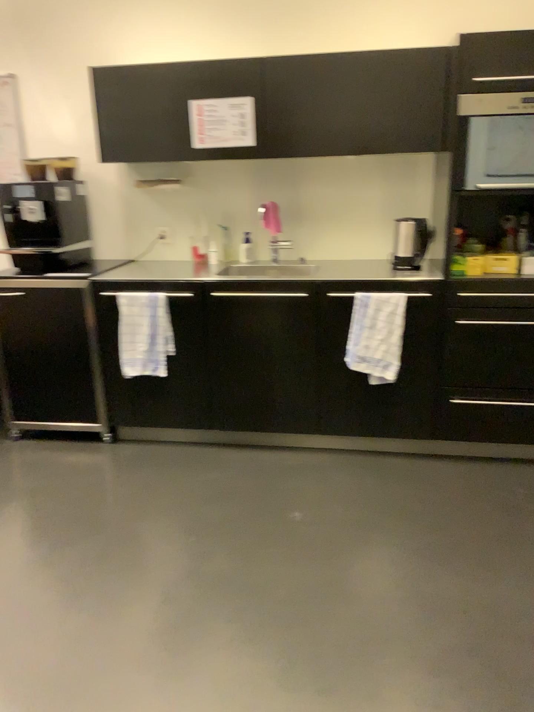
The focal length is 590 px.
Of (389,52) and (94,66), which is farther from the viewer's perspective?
(94,66)

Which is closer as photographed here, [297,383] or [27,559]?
[27,559]

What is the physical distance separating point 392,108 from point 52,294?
6.05 ft

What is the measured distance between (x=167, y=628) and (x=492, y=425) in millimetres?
1780

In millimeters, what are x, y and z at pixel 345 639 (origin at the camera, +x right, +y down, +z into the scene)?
(240, 885, 1799)

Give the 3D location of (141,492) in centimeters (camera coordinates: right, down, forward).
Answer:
(-56, 65, 266)

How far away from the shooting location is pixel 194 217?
3.32 metres

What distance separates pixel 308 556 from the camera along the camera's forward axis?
2.20m

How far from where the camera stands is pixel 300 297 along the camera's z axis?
2744mm

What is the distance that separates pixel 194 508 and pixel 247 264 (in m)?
1.36

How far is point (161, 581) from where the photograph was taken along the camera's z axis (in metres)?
2.07

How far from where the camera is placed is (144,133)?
9.50ft

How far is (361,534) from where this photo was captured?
2.33m

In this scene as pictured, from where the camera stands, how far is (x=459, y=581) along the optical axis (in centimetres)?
205

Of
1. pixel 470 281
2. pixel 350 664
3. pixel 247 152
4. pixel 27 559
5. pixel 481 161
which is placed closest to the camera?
pixel 350 664

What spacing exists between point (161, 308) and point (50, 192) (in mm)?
1014

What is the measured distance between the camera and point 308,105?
2752 millimetres

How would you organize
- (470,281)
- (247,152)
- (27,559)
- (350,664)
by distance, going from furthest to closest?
1. (247,152)
2. (470,281)
3. (27,559)
4. (350,664)

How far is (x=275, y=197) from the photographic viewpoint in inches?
128

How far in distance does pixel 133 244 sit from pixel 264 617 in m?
2.24

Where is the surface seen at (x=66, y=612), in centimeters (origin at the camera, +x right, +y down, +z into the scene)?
(-65, 86, 194)

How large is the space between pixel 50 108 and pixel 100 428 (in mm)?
1773

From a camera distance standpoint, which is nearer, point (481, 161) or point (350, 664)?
point (350, 664)
